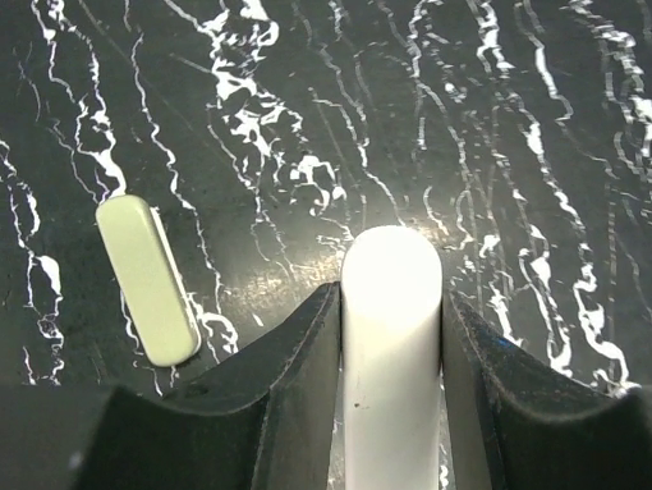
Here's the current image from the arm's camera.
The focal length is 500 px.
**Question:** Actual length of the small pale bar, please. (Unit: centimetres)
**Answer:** Approx. 10.5 cm.

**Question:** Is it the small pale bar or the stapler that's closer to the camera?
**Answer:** The stapler.

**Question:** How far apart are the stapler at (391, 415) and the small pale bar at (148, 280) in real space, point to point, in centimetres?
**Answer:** Approx. 20.6 cm.

